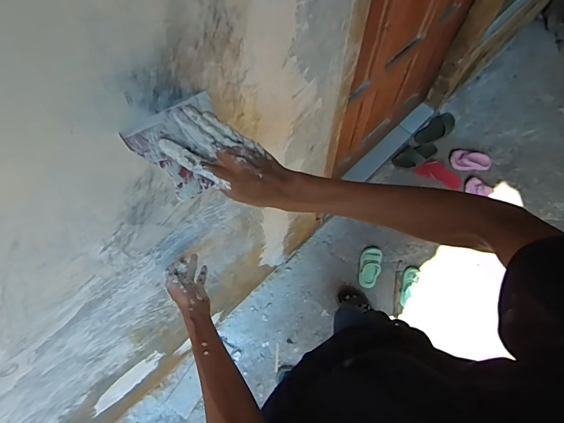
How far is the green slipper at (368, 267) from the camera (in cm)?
160.6
